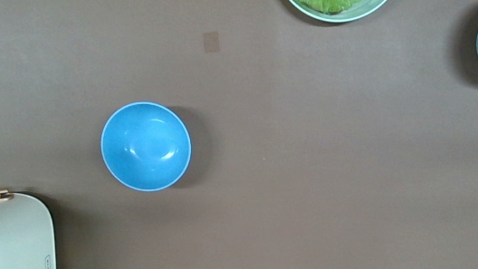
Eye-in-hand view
In reality, the sky-blue bowl @ (145, 141) is 13.2 cm wide.
